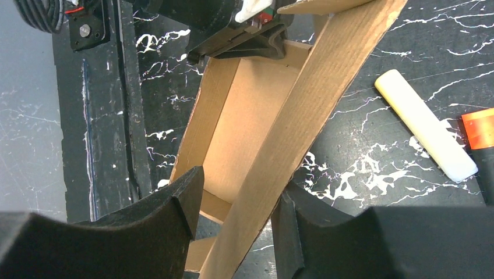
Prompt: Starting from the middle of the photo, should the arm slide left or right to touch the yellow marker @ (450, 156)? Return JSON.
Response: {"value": "right"}

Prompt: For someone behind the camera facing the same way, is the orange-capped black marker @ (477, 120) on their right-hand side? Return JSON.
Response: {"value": "yes"}

